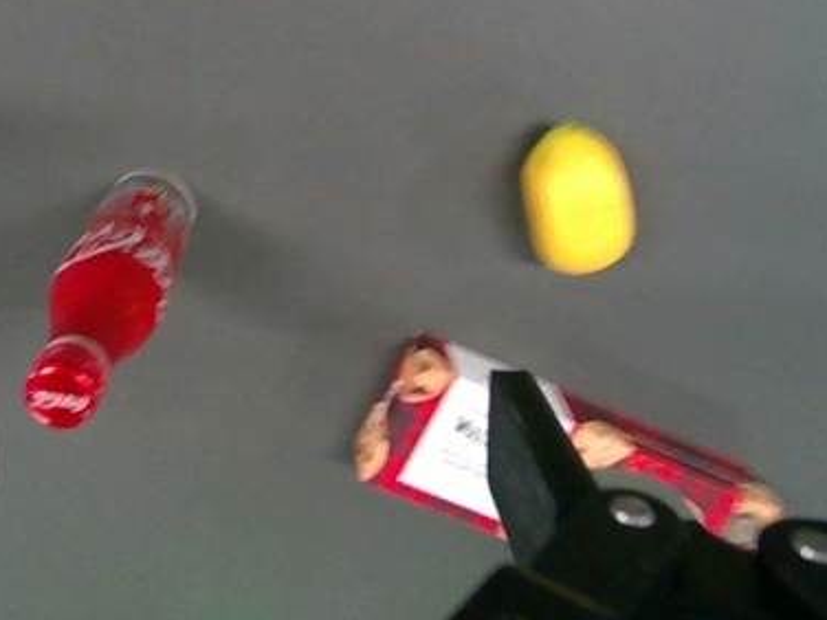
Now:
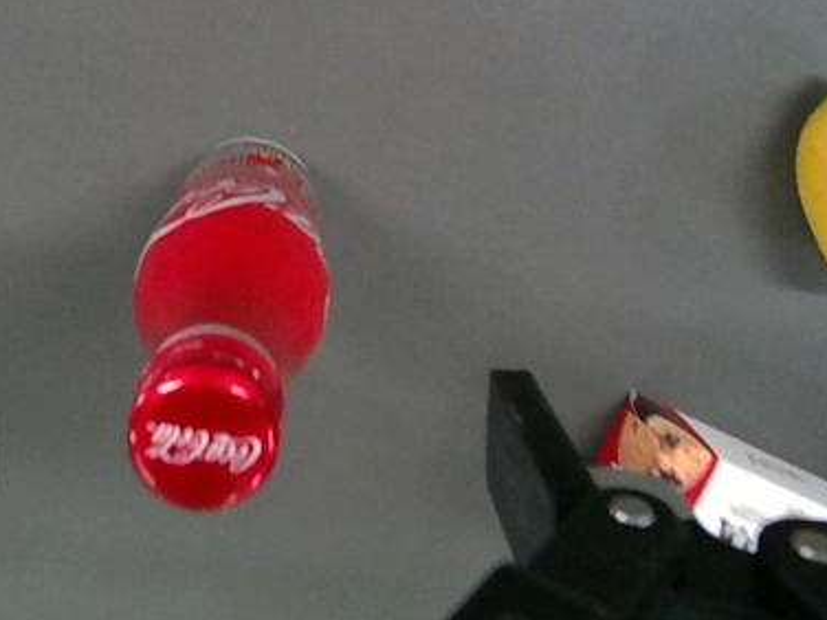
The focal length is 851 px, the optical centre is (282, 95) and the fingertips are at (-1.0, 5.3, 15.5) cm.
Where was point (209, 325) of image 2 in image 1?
[70, 335]
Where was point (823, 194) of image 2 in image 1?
[530, 208]
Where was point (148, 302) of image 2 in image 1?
[52, 310]
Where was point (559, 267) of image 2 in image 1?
[362, 250]
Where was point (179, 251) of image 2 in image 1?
[66, 283]
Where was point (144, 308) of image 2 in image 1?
[50, 312]
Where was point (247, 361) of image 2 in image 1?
[84, 357]
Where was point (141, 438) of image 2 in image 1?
[31, 395]
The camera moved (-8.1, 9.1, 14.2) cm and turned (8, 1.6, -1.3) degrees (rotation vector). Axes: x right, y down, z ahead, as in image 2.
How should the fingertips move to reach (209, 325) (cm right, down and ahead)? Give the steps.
In image 1: (70, 335)
Lens distortion: small
Without the rotation = (70, 335) rotated by (-8, -1.6, 1.3) degrees = (26, 466)
Disparity in x = 26 - 209 = -183 px
Pixels from centre = 26 - 282 = -256 px
Depth = (focal length * move right - pixels from centre * move ahead) / disparity = (851 * (-8.1) - (-256) * 14.2) / (-183) = (-6893.1 - (-3635.2)) / (-183) = -3257.9 / (-183) = 17.8 cm
Right of the camera = (x - centre x) * depth / focal length = (209 - 282) * 17.8 / 851 = -1.5 cm
Down from the camera = (y - centre y) * depth / focal length = (325 - 95) * 17.8 / 851 = 4.8 cm
From the fingertips = (right, down, depth) - fingertips = (-1.5, 4.8, 17.8) - (-1.0, 5.3, 15.5) = (-0.5, -0.5, 2.3) cm
Between the fingers? no
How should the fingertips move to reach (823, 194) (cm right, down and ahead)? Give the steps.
In image 1: (530, 208)
Lens distortion: small
Without the rotation = (530, 208) rotated by (-8, -1.6, 1.3) degrees = (507, 336)
Disparity in x = 507 - 823 = -316 px
Pixels from centre = 507 - 282 = 225 px
Depth = (focal length * move right - pixels from centre * move ahead) / disparity = (851 * (-8.1) - 225 * 14.2) / (-316) = (-6893.1 - 3195) / (-316) = -10088.1 / (-316) = 31.9 cm
Right of the camera ~ 20.5 cm
Down from the camera ~ 3.8 cm
From the fingertips = (right, down, depth) - fingertips = (20.5, 3.8, 31.9) - (-1.0, 5.3, 15.5) = (21.5, -1.5, 16.4) cm
Between the fingers? no
